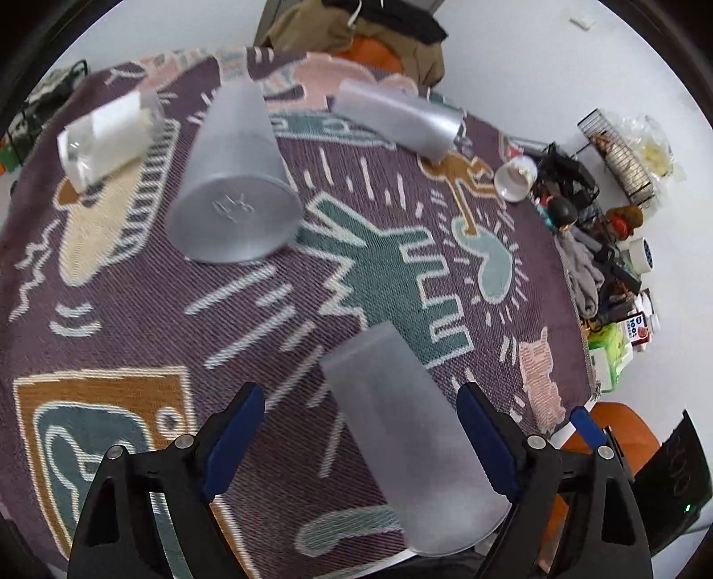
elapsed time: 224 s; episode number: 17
- How far off is the spot at pixel x=535, y=191 from whoever took this picture (cm)? A rough figure will do. Spell it out.
- Forty-five centimetres.
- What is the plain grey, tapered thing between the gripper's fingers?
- It looks like a grey cup or tumbler with a frosted, metallic-looking surface.
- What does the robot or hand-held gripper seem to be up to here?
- Picking up or placing a cup
- I'm trying to figure out if the spot at pixel x=415, y=163 or the spot at pixel x=213, y=363 is closer to the camera. Which?
- The spot at pixel x=213, y=363.
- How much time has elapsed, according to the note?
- The elapsed time is 224 s.
- If you measured from the camera, how much farther would the spot at pixel x=453, y=297 be than the patterned tabletop at x=134, y=312 (cm)? A rough figure will do. Spell it out.
- Twelve centimetres.
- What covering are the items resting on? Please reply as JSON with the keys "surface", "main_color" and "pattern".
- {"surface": "woven cloth", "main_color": "dark purple-brown", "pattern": "playful shapes and dashes in green, tan, pink and white"}
